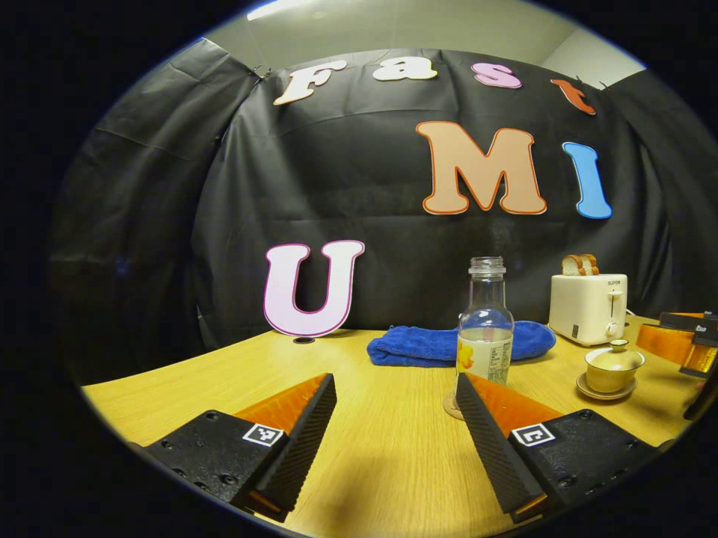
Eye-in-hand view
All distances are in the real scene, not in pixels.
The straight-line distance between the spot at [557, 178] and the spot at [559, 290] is 0.392 meters.
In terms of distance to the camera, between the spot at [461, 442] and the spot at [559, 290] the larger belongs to the spot at [559, 290].
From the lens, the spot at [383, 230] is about 0.616 meters away.
